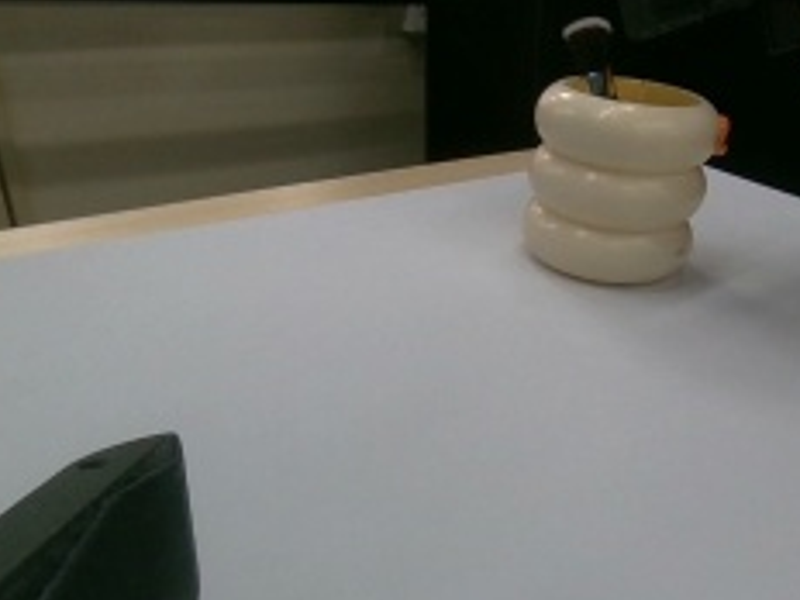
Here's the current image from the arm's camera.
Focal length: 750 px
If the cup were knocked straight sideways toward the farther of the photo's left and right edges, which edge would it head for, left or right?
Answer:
left
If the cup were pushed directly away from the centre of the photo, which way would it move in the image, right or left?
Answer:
right
